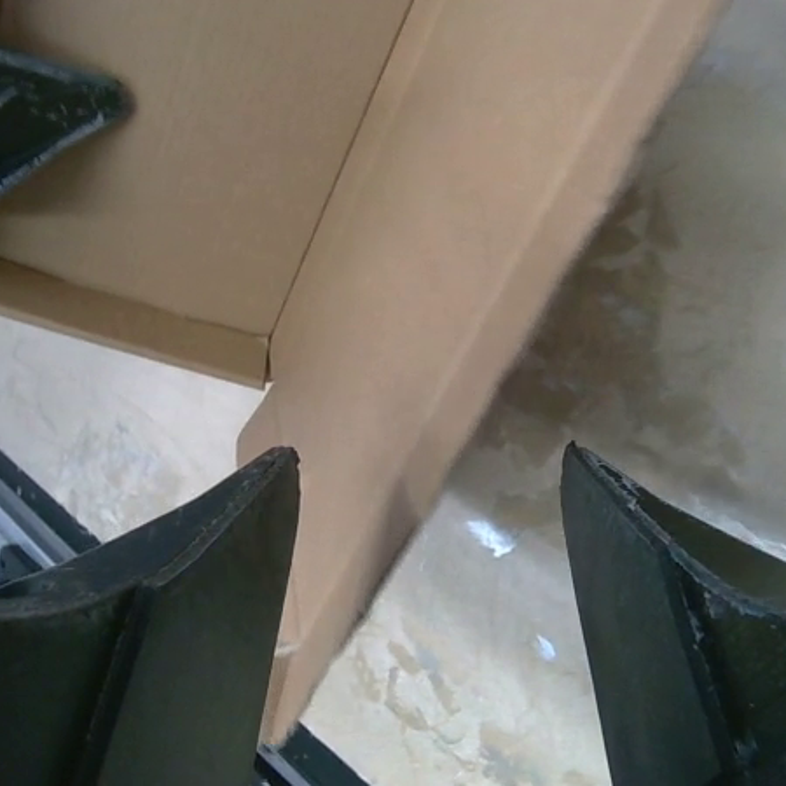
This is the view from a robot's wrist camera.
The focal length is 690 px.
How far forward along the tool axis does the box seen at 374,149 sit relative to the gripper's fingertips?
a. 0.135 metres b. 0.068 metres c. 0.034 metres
a
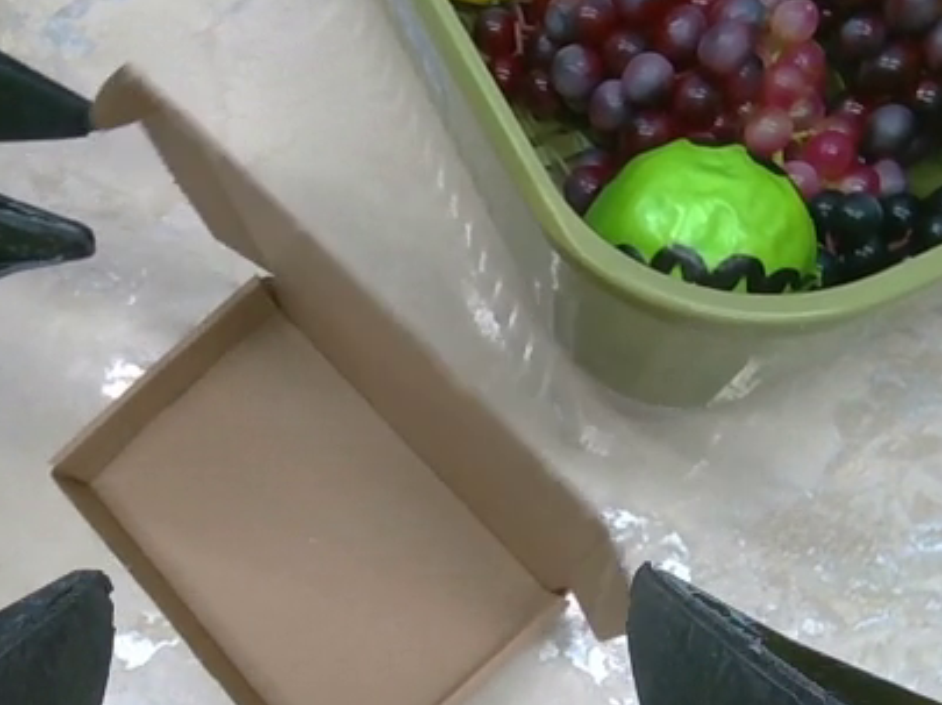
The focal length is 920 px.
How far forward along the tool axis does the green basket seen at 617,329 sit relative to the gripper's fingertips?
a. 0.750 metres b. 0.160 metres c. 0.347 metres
b
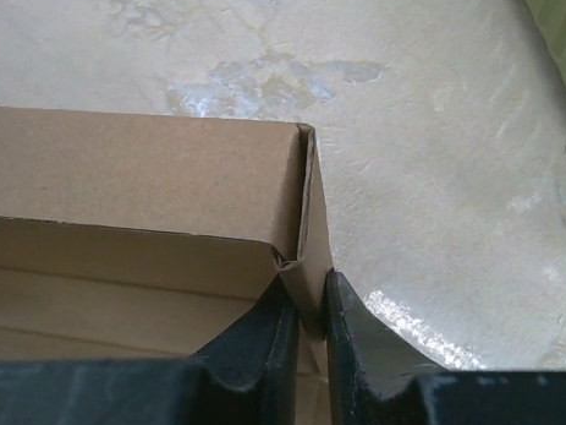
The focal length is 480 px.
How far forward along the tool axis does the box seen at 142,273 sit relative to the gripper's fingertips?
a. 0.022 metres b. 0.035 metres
a
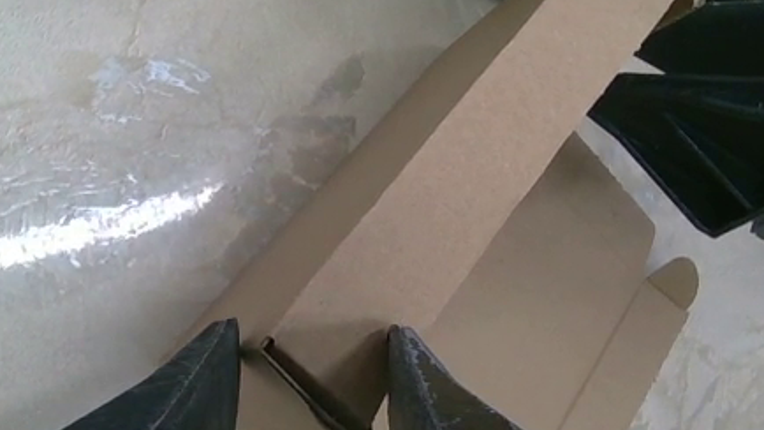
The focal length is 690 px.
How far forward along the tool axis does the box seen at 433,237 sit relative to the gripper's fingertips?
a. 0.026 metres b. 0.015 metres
a
